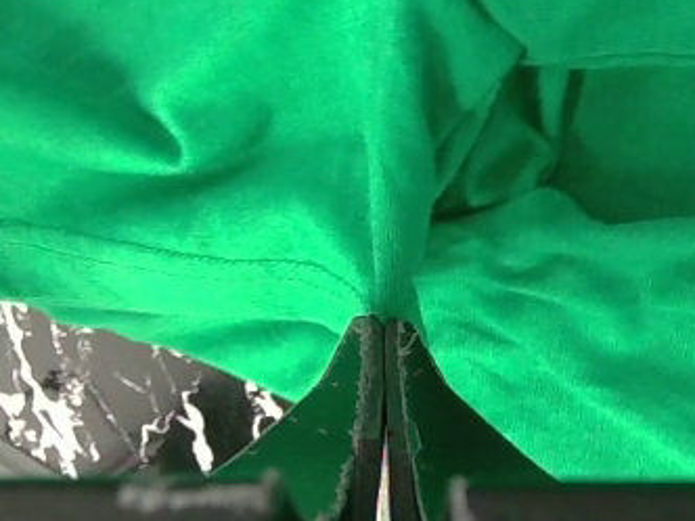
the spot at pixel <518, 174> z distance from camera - 15.9 cm
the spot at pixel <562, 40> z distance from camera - 13.8 cm
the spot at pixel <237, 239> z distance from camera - 18.4 cm
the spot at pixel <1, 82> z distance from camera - 20.7 cm
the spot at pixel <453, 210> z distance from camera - 16.6 cm
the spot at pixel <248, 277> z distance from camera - 19.0 cm
